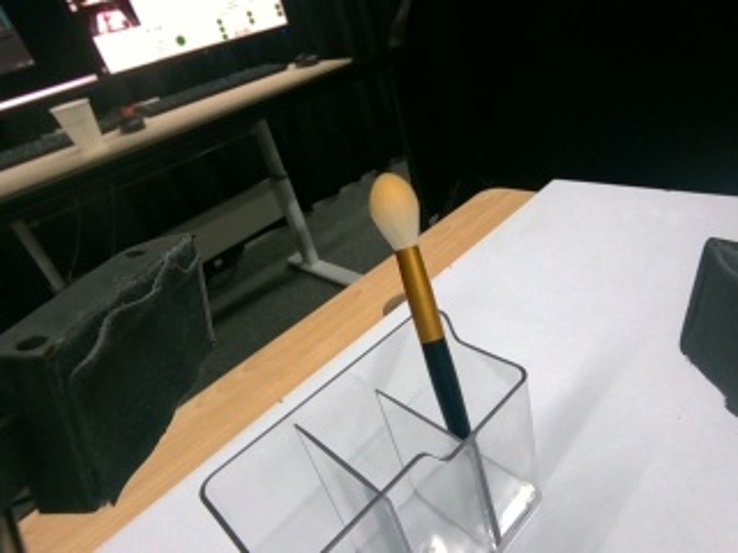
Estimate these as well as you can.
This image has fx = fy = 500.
Where along the depth axis is the brush near (423,312), counting from the camera?
=> 0.230 m.
I need to know: is the point at (513,199) nearer the camera than the point at (250,254) is? (yes/no)
=> Yes.
For the log: distance between the point at (637,376) and the brush near (423,312)?
=> 0.168 m.
What's the camera depth reading for the point at (637,376)?
=> 0.302 m.
What's the distance between the point at (513,199) and the point at (250,254)?
=> 1.861 m.
How far away does the point at (231,58) sit from the point where this was shot?
=> 1.777 m.
Give the depth of the point at (300,452) relative to the camera.
=> 0.216 m.
